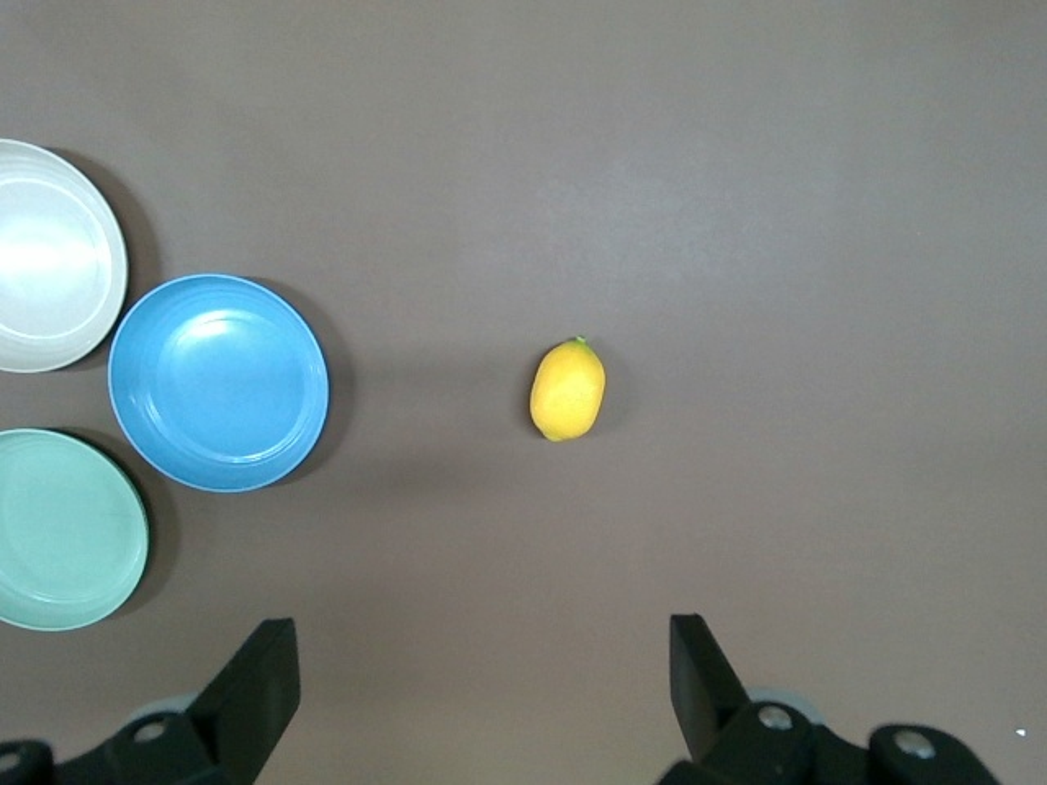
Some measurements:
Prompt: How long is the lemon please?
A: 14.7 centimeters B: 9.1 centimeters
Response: B

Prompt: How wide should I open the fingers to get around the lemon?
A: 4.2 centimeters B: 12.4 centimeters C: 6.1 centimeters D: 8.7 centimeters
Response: C

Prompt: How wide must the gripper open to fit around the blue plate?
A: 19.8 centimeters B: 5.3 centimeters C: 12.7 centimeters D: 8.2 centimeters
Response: A

